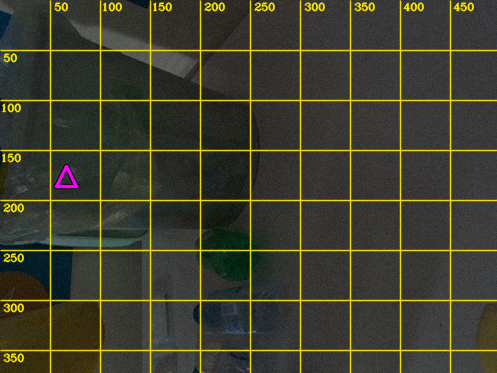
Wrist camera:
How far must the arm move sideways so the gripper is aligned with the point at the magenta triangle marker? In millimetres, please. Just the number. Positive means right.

-221

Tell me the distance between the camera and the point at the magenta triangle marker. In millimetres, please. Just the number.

374

